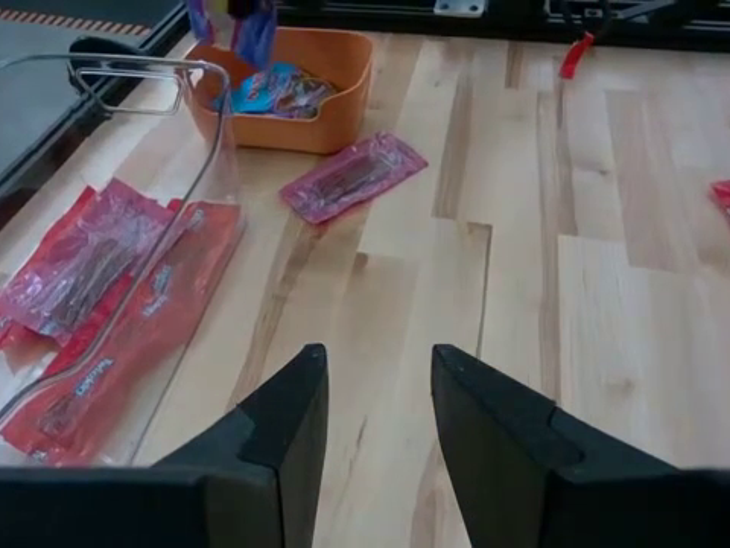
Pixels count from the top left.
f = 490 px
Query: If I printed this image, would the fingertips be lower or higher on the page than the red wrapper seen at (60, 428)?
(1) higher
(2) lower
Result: (1) higher
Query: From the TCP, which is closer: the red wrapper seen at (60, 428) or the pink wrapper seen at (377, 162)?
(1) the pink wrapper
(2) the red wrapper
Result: (2) the red wrapper
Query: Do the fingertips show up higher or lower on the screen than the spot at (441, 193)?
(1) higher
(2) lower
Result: (2) lower
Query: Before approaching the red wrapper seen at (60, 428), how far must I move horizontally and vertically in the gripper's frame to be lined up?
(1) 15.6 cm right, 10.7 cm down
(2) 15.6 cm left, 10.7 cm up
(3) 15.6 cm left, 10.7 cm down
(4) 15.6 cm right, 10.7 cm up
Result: (3) 15.6 cm left, 10.7 cm down
